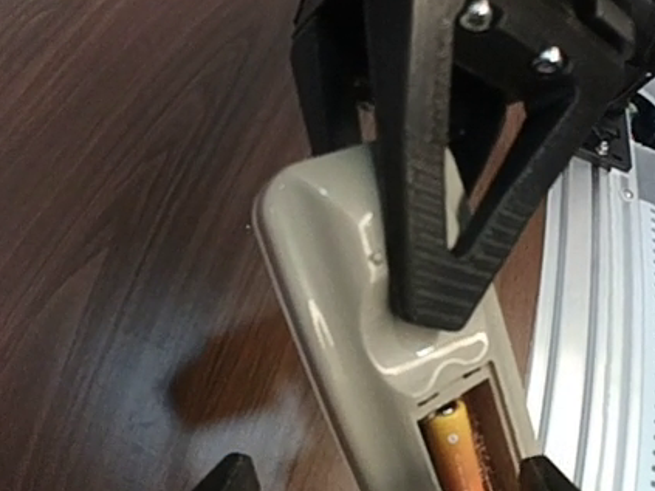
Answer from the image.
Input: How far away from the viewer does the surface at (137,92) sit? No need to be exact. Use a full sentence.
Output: From the viewpoint of this photo, the surface at (137,92) is 37 cm away.
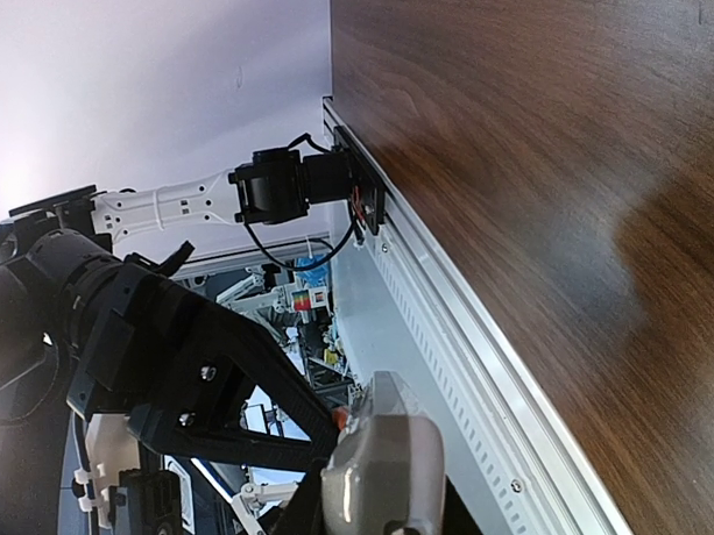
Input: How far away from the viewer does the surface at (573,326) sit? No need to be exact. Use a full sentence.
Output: From the viewpoint of this photo, the surface at (573,326) is 17 cm away.
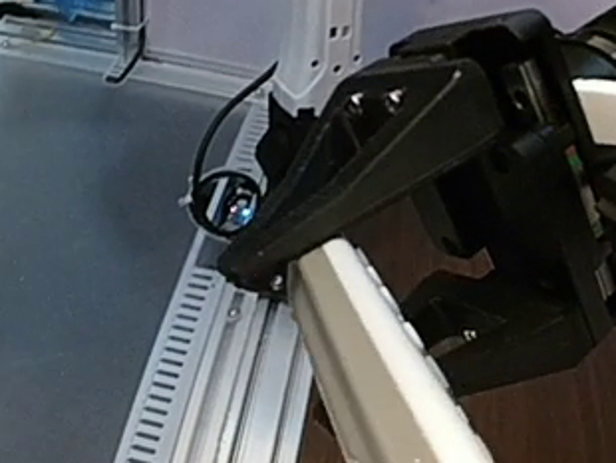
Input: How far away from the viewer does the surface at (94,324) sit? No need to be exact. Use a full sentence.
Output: From the viewpoint of this photo, the surface at (94,324) is 53 cm away.
